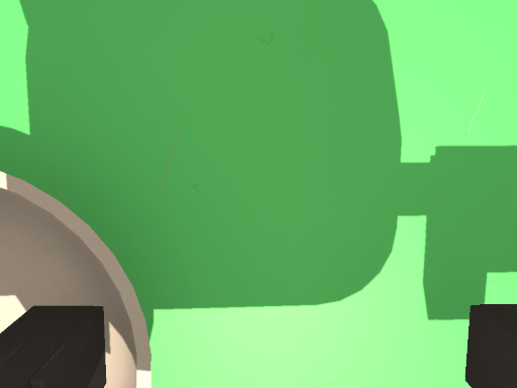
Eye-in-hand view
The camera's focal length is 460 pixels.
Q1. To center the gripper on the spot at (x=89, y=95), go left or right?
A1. left

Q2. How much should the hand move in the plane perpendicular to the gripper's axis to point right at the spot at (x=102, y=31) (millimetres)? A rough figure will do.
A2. left: 42 and up: 69

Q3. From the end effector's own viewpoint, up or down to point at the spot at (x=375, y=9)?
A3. up

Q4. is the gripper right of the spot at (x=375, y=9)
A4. no

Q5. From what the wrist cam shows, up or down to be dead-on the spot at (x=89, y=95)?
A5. up

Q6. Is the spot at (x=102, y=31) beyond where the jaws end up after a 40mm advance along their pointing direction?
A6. no

